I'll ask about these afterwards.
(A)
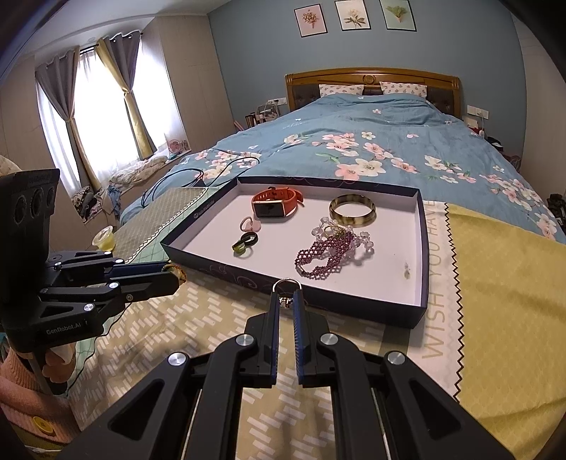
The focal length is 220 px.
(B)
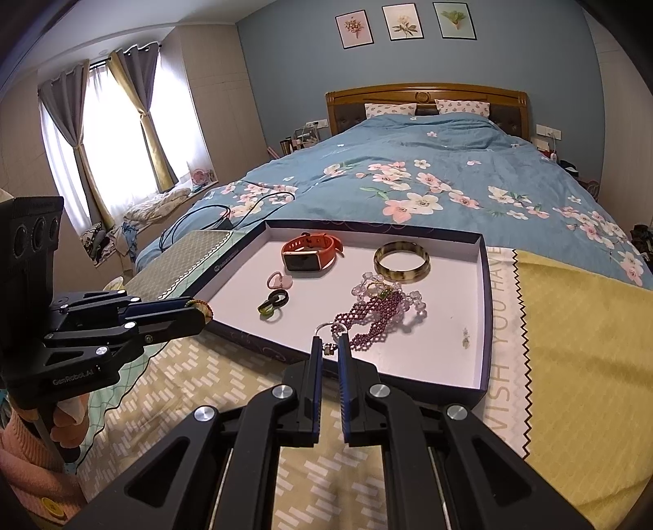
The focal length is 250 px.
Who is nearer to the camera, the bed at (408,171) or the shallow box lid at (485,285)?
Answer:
The shallow box lid.
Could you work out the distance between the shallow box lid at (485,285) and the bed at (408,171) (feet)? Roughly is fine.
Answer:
2 feet.
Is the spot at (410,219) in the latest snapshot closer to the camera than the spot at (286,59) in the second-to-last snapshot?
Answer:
Yes.
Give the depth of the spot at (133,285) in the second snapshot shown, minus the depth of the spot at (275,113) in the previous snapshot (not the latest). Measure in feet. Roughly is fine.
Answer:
-6 feet.
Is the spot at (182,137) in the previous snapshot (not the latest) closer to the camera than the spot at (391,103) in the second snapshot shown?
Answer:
No.
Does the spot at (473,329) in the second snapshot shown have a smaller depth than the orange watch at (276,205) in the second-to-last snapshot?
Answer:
Yes.
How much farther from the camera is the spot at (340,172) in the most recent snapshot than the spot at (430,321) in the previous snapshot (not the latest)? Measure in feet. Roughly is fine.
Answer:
2 feet.
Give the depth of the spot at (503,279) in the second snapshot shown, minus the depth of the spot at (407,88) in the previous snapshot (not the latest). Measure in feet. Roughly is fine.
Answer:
-3 feet.
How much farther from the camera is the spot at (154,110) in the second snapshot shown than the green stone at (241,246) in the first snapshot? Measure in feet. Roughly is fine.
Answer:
4 feet.
